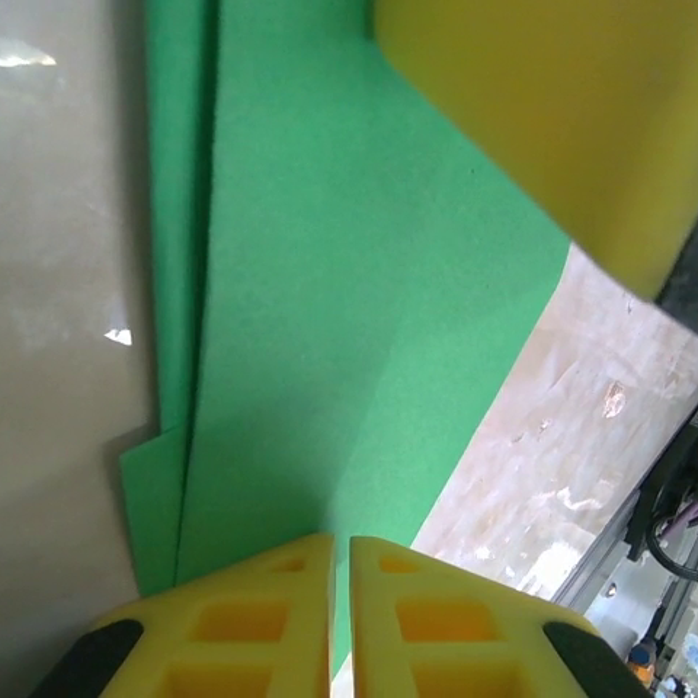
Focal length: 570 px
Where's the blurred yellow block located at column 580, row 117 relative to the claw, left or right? right
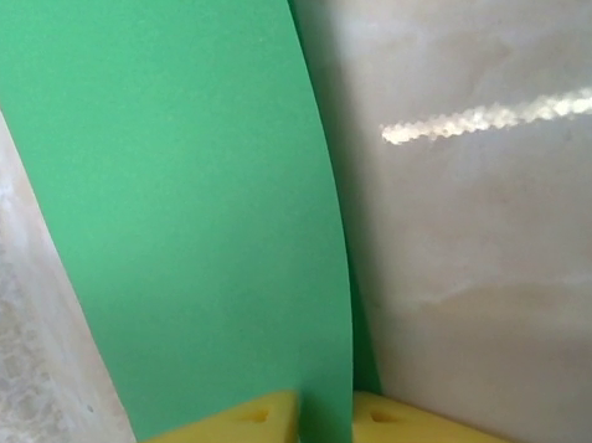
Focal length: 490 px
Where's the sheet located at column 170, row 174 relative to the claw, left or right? left
